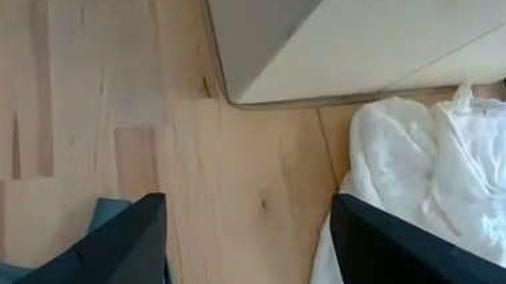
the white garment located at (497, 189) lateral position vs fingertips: right: 0.207 m
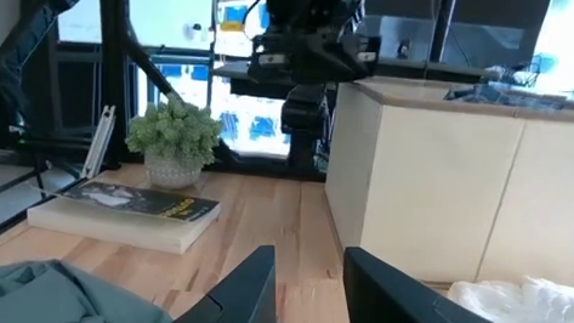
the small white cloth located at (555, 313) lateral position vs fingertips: right: 0.226 m
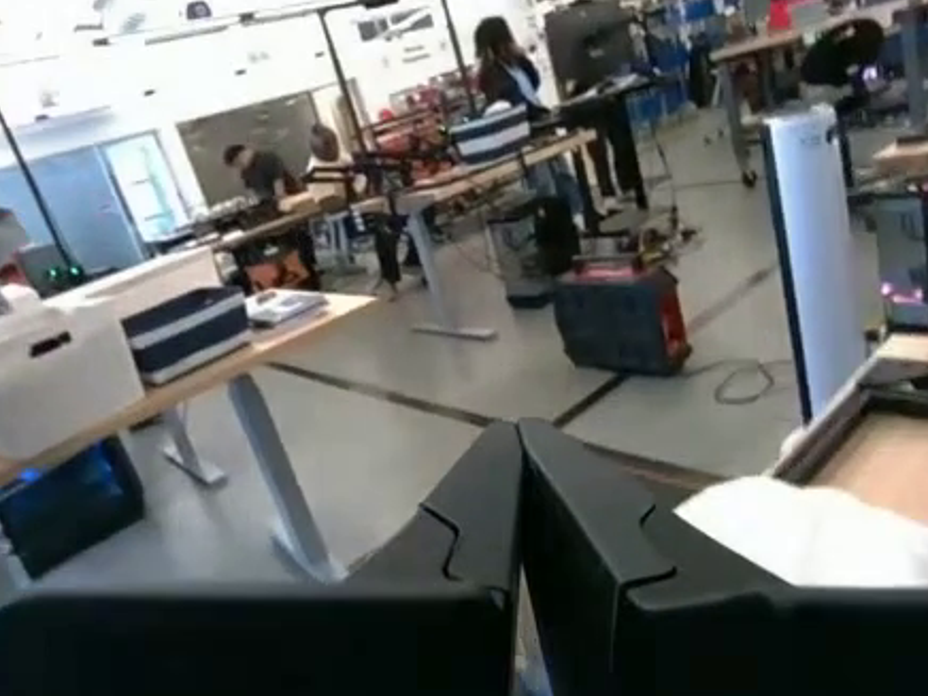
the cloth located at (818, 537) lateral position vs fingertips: right: 0.209 m
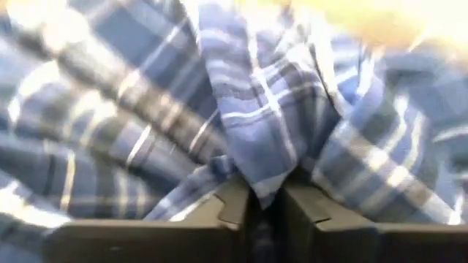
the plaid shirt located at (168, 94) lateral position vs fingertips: left: 0.042 m
